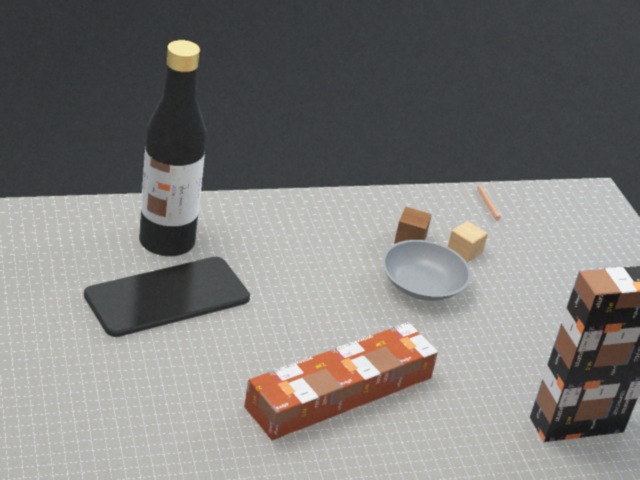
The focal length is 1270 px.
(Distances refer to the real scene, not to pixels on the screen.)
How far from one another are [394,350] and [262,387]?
141 millimetres

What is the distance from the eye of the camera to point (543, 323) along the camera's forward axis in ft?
4.354

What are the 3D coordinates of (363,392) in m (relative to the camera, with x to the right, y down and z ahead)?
(0.040, 0.142, 1.178)

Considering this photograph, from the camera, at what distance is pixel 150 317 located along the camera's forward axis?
1235 millimetres

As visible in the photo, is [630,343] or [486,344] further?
[486,344]

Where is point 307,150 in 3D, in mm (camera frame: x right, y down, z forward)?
(-29, -206, 2915)

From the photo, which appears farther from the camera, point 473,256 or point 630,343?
point 473,256

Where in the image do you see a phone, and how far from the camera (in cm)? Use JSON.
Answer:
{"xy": [165, 296], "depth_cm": 126.3}

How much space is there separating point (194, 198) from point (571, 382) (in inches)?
16.70

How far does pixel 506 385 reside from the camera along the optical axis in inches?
48.89

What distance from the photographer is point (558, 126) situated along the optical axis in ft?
10.382

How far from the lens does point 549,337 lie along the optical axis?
1310 millimetres

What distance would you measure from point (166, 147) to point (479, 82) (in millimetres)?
2141

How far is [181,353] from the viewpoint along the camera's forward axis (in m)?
1.213

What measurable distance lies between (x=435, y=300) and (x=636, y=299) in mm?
267

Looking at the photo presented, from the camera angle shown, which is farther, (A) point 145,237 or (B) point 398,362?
(A) point 145,237

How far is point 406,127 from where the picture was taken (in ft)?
10.032

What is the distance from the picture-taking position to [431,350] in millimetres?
1212
